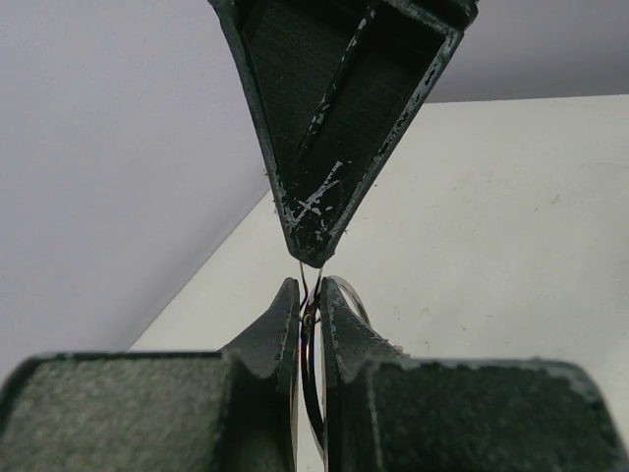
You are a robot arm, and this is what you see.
**Question:** Check if the spot at (x=37, y=35) is closer to camera than the spot at (x=614, y=408).
**Answer:** no

**Question:** Measure the straight-line distance from the spot at (x=523, y=225) to the spot at (x=488, y=153). Report lengths in cm. Tell me briefly.
**Answer:** Around 15.4 cm.

**Question:** What's the camera depth reading for the spot at (x=195, y=455)? Report lengths in cm. Tell me briefly.
**Answer:** Maybe 2.9 cm.

**Question:** The spot at (x=148, y=208) closer than 42 cm to the lens?
**Answer:** no

**Question:** Camera-to-spot at (x=488, y=153) range? Report lengths in cm. Tell me briefly.
**Answer:** Depth: 56.8 cm.

**Question:** Out of the spot at (x=523, y=225) and the spot at (x=575, y=105), which one is the farther away? Tell me briefly.
**Answer:** The spot at (x=575, y=105), it's more distant.

